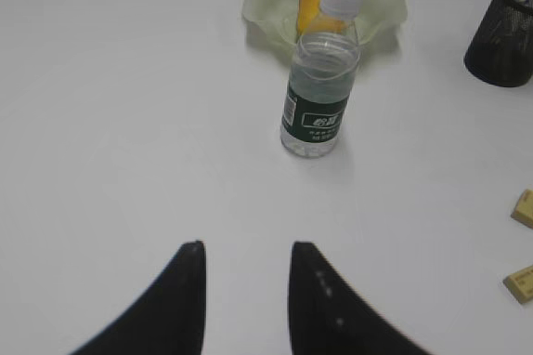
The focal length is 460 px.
Can you tell me whether the small yellow eraser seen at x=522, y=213 is within 6.7 in of the gripper's fingertips in a straight line?
[A] No
[B] Yes

[A] No

Which direction, right or left, would a robot push the small yellow eraser to get it to the bottle?
[A] right
[B] left

[B] left

Determine whether the bottle is down or up from the small yellow eraser in the image.
[A] down
[B] up

[B] up

